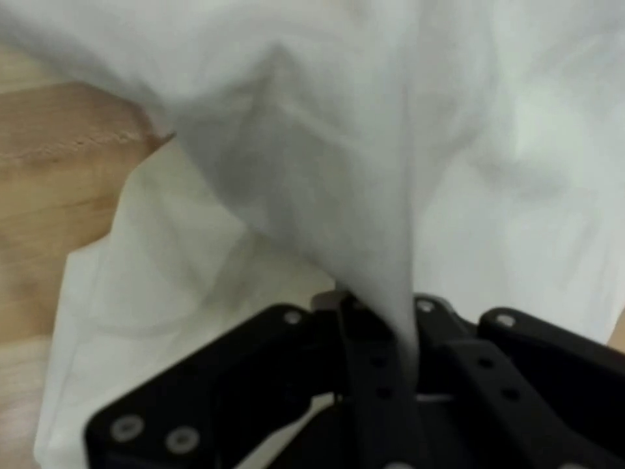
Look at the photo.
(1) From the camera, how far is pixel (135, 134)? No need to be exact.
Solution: Depth: 20 centimeters.
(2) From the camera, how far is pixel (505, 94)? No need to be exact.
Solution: Depth: 21 centimeters.
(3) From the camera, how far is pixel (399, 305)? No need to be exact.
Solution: Depth: 13 centimeters.
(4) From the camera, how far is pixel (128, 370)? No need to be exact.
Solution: Depth: 22 centimeters.
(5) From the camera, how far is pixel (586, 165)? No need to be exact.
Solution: Depth: 23 centimeters.
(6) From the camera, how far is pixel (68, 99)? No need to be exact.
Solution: Depth: 19 centimeters.
